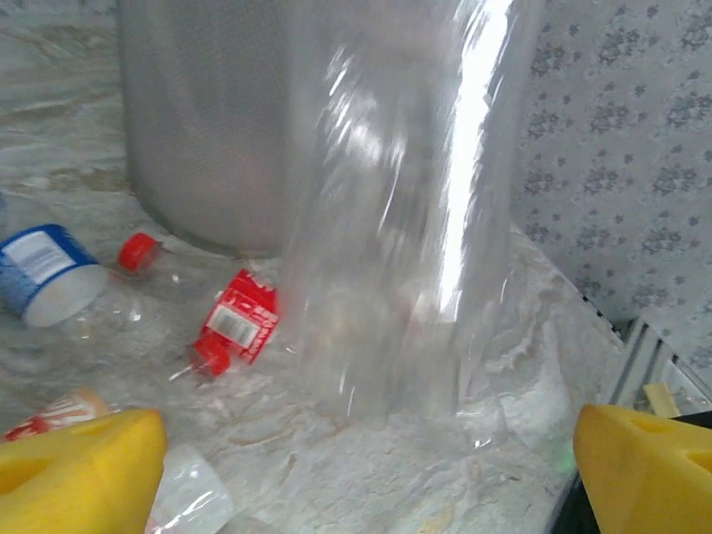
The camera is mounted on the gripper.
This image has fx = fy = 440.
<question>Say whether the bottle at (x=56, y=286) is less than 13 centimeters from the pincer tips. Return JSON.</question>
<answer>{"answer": false}</answer>
